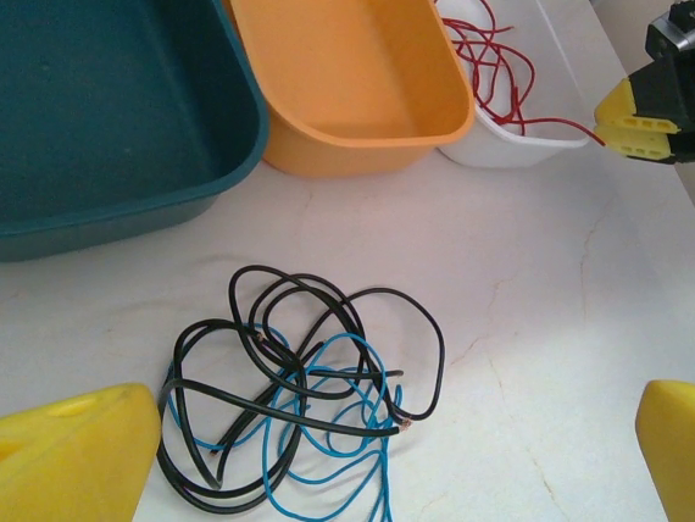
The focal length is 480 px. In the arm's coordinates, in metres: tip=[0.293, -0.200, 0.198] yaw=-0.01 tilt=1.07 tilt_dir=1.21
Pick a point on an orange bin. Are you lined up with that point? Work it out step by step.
Orange bin: at (365, 85)
Going straight down, the gripper lands at: (201, 462)
Error right in the picture ≈ 0.076 m
Error up in the picture ≈ 0.277 m
Picture right, in the arm's axes = (cos(yaw), sin(yaw)) = (cos(-0.01), sin(-0.01)) = (1.000, -0.010)
Picture up, in the arm's axes = (-sin(yaw), cos(yaw)) = (0.010, 1.000)
Move = error right · picture right + error up · picture up = 0.076 · (1.000, -0.010) + 0.277 · (0.010, 1.000) = (0.079, 0.276) m
Goal = tip + move = (0.293, -0.200) + (0.079, 0.276) = (0.372, 0.076) m
Distance to move = √(0.079² + 0.276²) = 0.287 m
Lined up (within 0.02 m)? 0.287 ≥ 0.02, so no
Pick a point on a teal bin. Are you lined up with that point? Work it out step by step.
Teal bin: at (134, 116)
Going straight down, the gripper lands at: (201, 462)
Error right in the picture ≈ -0.072 m
Error up in the picture ≈ 0.180 m
Picture right, in the arm's axes = (cos(yaw), sin(yaw)) = (cos(-0.01), sin(-0.01)) = (1.000, -0.010)
Picture up, in the arm's axes = (-sin(yaw), cos(yaw)) = (0.010, 1.000)
Move = error right · picture right + error up · picture up = -0.072 · (1.000, -0.010) + 0.180 · (0.010, 1.000) = (-0.070, 0.181) m
Goal = tip + move = (0.293, -0.200) + (-0.070, 0.181) = (0.223, -0.019) m
Distance to move = √((-0.070)² + 0.181²) = 0.194 m
Lined up (within 0.02 m)? 0.194 ≥ 0.02, so no
